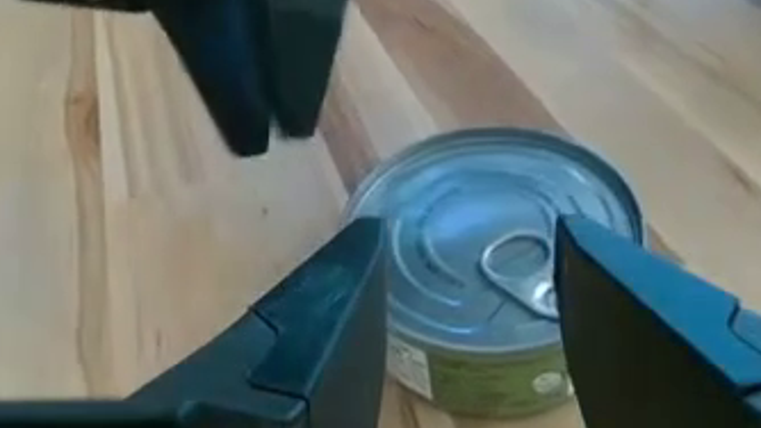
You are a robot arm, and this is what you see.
Input: Are the gripper fingertips closer than 230 mm to the green-labelled tuna tin at (470, 194)? Return a boolean.
Output: true
